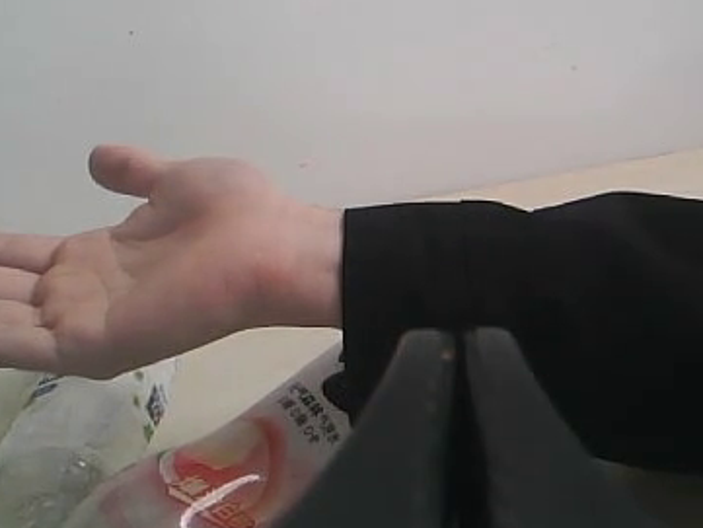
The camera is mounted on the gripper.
Compared with the jaws, the bottle at <80, 429> is off to the left.
The forward distance from the fingertips along the gripper's axis to the bottle at <80, 429> is 9.4 inches.
